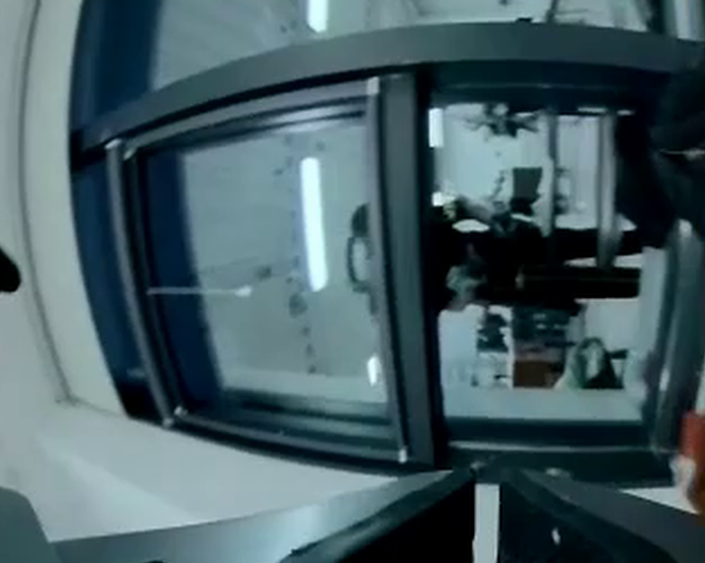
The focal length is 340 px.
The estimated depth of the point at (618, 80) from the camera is 17.9 in.
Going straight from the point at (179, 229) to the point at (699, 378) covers 56.6 in.
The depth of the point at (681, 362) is 19.3 in.
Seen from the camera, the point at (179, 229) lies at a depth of 41.9 in.
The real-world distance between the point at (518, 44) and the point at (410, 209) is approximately 13.9 in.
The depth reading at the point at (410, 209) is 25.2 in.
